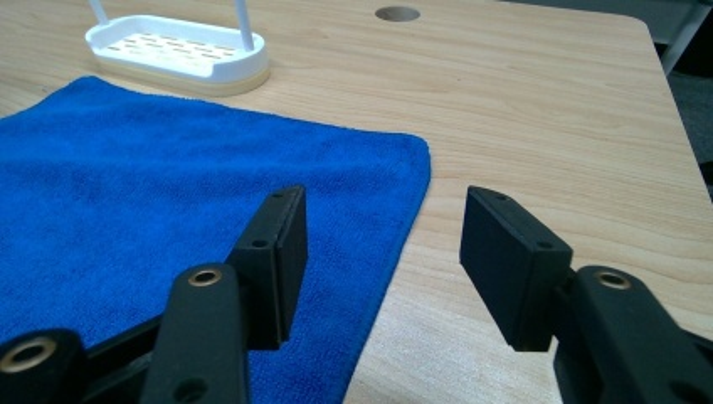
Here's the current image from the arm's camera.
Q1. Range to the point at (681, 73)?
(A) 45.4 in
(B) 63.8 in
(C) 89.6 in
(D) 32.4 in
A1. (B)

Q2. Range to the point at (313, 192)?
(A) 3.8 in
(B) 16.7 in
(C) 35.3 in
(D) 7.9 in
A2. (D)

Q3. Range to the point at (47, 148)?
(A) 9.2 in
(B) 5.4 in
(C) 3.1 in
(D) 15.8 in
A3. (A)

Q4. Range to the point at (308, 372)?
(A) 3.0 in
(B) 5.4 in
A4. (B)

